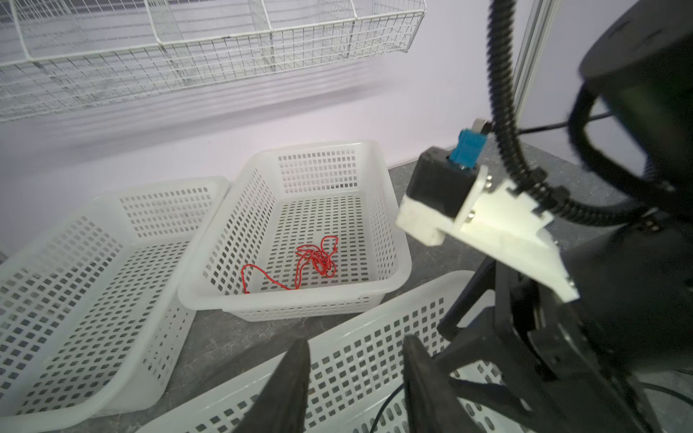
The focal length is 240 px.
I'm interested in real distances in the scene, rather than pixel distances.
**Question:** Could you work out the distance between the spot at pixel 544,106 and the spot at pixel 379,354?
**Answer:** 74.9 cm

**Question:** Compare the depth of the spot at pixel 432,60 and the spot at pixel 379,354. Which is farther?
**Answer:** the spot at pixel 432,60

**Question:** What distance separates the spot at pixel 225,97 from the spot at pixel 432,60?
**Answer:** 45.7 cm

